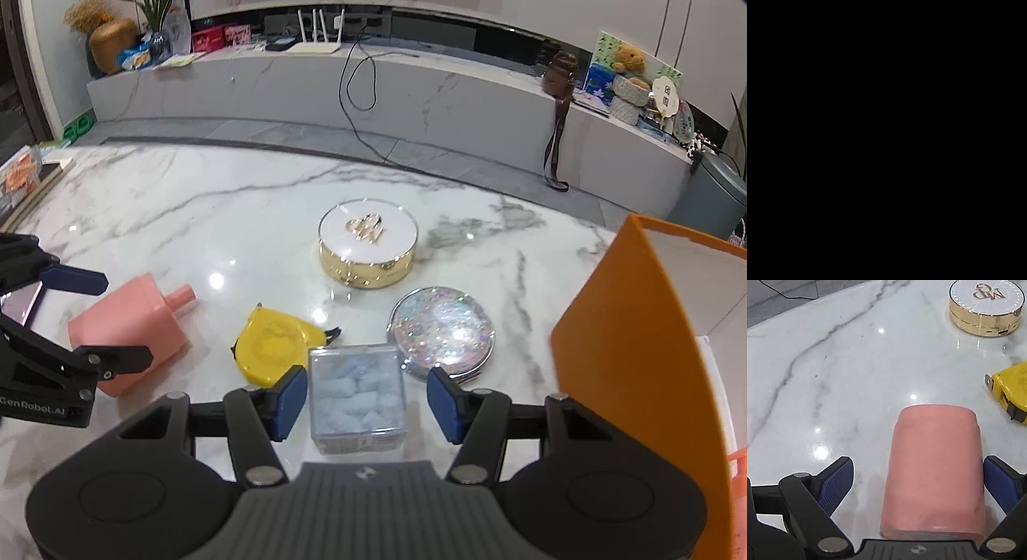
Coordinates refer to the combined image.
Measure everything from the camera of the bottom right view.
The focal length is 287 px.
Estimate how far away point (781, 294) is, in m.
1.126
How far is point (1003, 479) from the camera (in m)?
0.116
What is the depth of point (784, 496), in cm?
8.2
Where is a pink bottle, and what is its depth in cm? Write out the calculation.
Location: (935, 470)
Opposite edges: (888, 471), (984, 474)
Span in pixels = sqrt((984 - 888)^2 + (474 - 471)^2) = 96 px
True span: about 4.9 cm
Depth = focal length * true span / span in pixels = 287 * 4.9 / 96 = 14.6 cm
